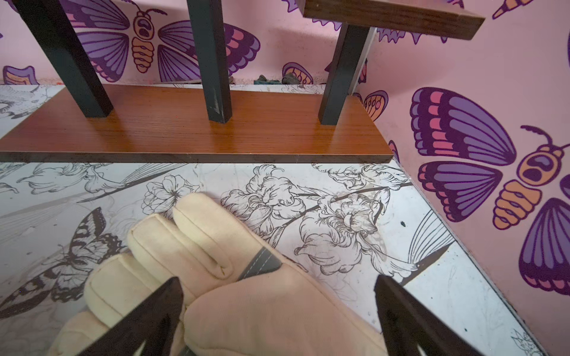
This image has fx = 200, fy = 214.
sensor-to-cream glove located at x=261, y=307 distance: 14.0 cm
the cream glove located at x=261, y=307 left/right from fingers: 1.4 cm left
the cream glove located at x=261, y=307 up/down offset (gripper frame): 5.2 cm down
